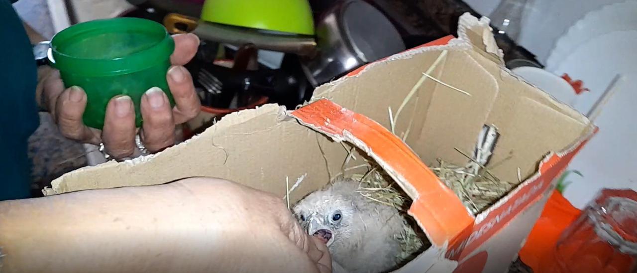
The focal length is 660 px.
1. How much distance lies between the green plastic container at x=113, y=61 and the torn cardboard flap at x=393, y=166, point to point? In cm, please. Just the number.
23.2
2. Planning a pinch grasp on the green plastic container at x=113, y=61: how wide is it? In cm, please. Just the number.
9.7
3. What's the camera depth reading for the green plastic container at x=113, y=61? In cm, please. Just the number.
51.3
